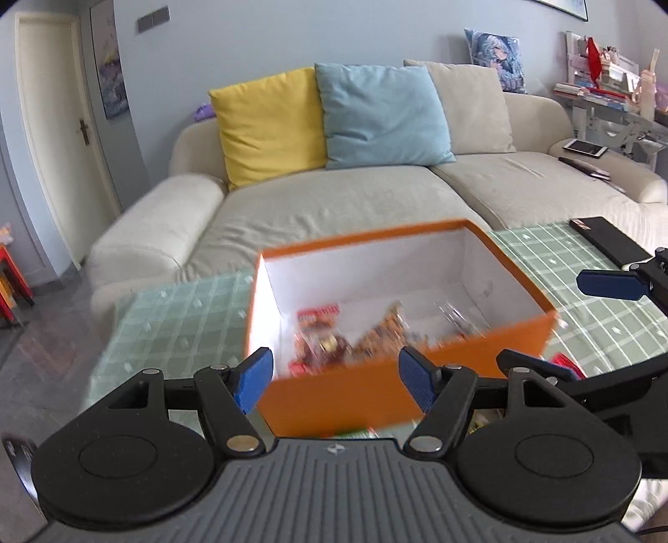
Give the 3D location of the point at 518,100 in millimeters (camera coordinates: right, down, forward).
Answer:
(862, -842, 1103)

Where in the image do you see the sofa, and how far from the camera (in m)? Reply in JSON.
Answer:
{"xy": [334, 200], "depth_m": 0.783}

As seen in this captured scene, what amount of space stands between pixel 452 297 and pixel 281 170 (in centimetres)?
80.2

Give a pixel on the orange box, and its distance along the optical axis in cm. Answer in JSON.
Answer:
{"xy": [334, 401], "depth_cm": 25.0}

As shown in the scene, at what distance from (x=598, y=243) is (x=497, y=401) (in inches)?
26.22

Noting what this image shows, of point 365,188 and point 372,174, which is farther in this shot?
point 372,174

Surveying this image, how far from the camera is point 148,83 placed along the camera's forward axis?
41.71 inches

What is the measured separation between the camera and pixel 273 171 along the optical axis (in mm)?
1029

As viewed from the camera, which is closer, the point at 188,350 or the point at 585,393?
the point at 585,393

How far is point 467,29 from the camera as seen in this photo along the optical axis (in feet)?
3.32

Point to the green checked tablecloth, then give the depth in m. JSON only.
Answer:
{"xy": [175, 317], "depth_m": 0.491}

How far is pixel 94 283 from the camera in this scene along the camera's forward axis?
650mm

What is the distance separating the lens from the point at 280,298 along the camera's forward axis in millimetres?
443

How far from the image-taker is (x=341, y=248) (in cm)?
41.1

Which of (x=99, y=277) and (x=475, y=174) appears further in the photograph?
(x=475, y=174)

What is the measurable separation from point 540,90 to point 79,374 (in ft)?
8.97

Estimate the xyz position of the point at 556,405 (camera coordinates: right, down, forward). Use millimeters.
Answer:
(61, 35, 65)

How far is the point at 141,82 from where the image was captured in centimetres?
104.5

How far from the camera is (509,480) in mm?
45

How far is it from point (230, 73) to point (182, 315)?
1168 mm
